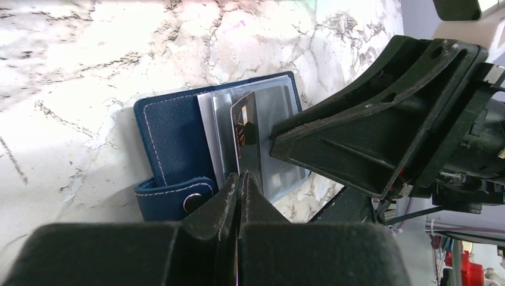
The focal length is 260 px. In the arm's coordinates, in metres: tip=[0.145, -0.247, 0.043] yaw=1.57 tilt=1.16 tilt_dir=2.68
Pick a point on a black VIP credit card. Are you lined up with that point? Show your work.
Black VIP credit card: at (244, 117)
Spot straight below the gripper: (205, 177)
Error right in the image ≈ 0.009 m
Error up in the image ≈ 0.038 m
Image right, in the arm's axes = (cos(yaw), sin(yaw)) = (cos(1.57), sin(1.57)) = (0.001, 1.000)
Image up, in the arm's axes = (-sin(yaw), cos(yaw)) = (-1.000, 0.001)
Move = error right * image right + error up * image up = 0.009 * (0.001, 1.000) + 0.038 * (-1.000, 0.001) = (-0.038, 0.009) m
New position = tip + move = (0.145, -0.247) + (-0.038, 0.009) = (0.107, -0.238) m
Distance to move = sqrt((-0.038)^2 + 0.009^2) = 0.039 m
Lined up (within 0.02 m)? 0.039 >= 0.02, so no
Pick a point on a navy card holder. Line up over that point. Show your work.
Navy card holder: at (181, 187)
Spot straight below the gripper: (205, 177)
Error right in the image ≈ -0.037 m
Error up in the image ≈ -0.003 m
Image right, in the arm's axes = (cos(yaw), sin(yaw)) = (cos(1.57), sin(1.57)) = (0.001, 1.000)
Image up, in the arm's axes = (-sin(yaw), cos(yaw)) = (-1.000, 0.001)
Move = error right * image right + error up * image up = -0.037 * (0.001, 1.000) + (-0.003) * (-1.000, 0.001) = (0.003, -0.037) m
New position = tip + move = (0.145, -0.247) + (0.003, -0.037) = (0.148, -0.284) m
Distance to move = sqrt(0.003^2 + (-0.037)^2) = 0.037 m
Lined up before the move (within 0.02 m)? 0.037 >= 0.02, so no
